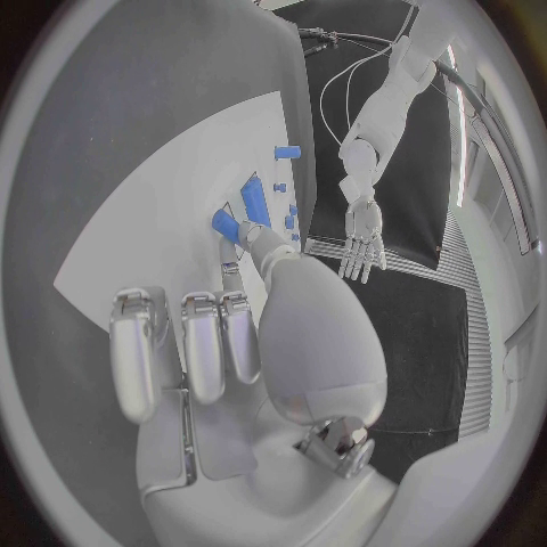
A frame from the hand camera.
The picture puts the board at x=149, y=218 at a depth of 86mm.
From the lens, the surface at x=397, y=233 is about 806mm away.
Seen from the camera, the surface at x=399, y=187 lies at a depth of 630mm.
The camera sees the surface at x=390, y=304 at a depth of 787mm.
